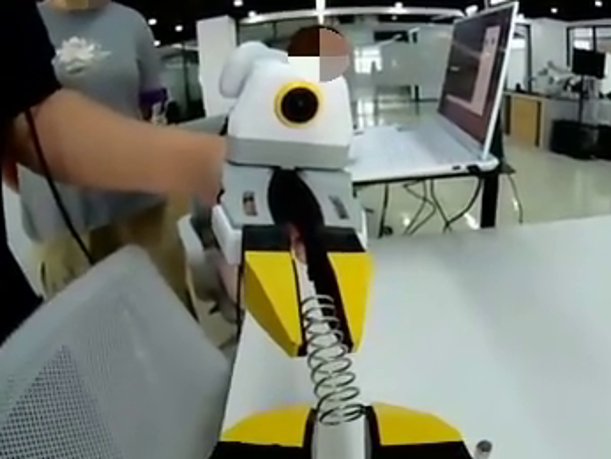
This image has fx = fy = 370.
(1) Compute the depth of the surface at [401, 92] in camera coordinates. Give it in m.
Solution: roughly 5.296 m
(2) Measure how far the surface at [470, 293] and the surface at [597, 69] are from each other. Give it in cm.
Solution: roughly 534.7 cm
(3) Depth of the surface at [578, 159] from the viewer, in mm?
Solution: roughly 4101 mm
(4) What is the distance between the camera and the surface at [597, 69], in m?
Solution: roughly 3.571 m
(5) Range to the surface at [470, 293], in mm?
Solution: roughly 459 mm
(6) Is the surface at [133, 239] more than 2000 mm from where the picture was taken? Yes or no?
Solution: no
